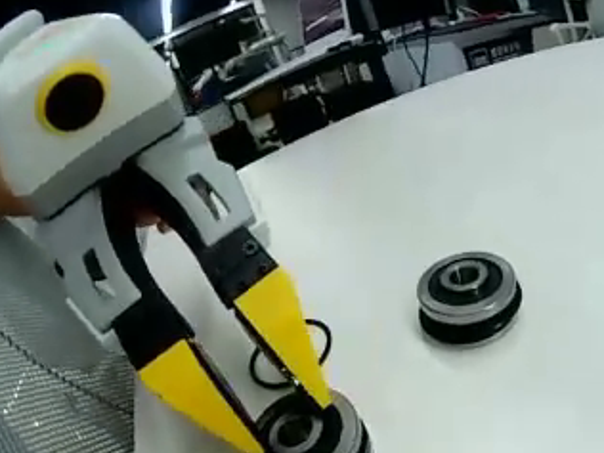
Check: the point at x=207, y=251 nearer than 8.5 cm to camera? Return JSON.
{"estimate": false}
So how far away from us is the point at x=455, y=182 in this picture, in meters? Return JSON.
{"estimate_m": 0.279}
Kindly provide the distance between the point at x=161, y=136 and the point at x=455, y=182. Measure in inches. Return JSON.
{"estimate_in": 8.1}
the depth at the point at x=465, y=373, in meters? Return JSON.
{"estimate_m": 0.133}
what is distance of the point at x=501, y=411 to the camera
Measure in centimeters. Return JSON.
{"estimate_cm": 11.2}
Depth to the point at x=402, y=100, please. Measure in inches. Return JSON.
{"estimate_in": 24.0}
